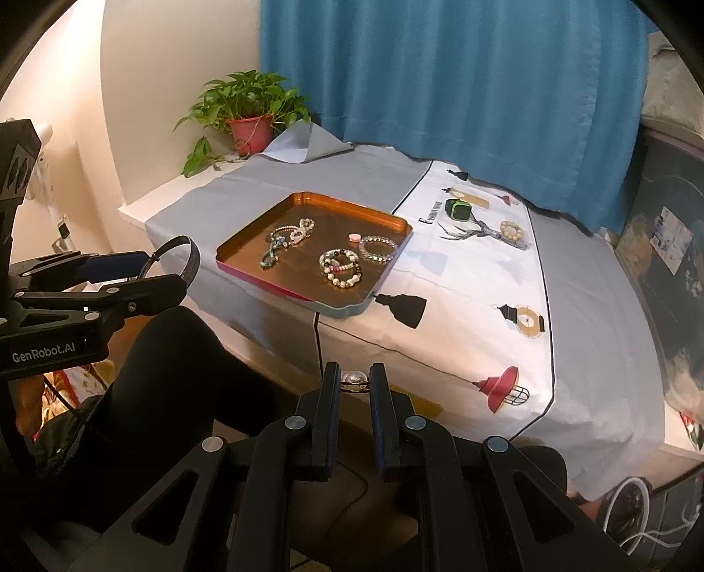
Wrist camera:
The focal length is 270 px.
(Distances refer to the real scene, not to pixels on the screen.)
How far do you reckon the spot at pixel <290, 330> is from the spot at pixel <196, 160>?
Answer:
About 68.6 cm.
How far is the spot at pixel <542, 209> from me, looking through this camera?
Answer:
About 64.9 cm.
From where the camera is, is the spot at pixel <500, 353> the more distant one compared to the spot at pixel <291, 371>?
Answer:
No.
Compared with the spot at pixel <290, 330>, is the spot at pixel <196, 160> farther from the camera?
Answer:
Yes.
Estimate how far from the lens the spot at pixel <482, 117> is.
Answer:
About 55.8 cm.
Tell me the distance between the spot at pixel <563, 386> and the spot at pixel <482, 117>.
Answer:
About 68.3 cm.
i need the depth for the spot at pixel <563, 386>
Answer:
About 25.8 cm.
